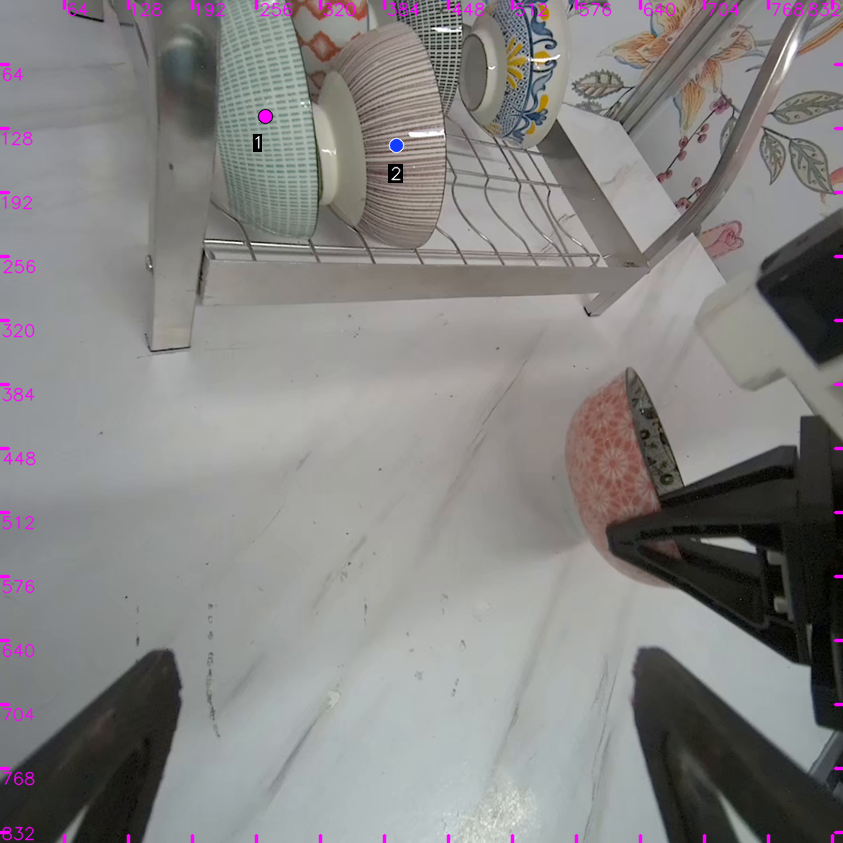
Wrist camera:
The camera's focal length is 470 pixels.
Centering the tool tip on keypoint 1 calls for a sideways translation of six centimetres left.
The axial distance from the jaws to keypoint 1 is eighteen centimetres.
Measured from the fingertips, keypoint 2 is twenty-four centimetres away.
